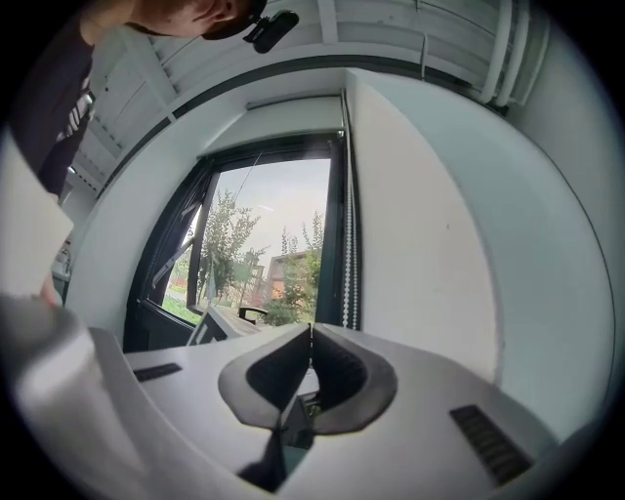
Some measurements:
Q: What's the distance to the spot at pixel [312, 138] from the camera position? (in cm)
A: I'd estimate 50.3 cm.
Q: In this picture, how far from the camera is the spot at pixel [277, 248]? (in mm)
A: The camera is 550 mm from the spot at pixel [277, 248].
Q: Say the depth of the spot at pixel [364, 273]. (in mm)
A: Estimated at 248 mm.
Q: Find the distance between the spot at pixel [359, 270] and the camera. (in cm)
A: Depth: 25.8 cm.
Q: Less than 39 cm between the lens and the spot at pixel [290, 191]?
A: no
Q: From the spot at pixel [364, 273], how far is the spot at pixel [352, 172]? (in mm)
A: Straight line: 280 mm.
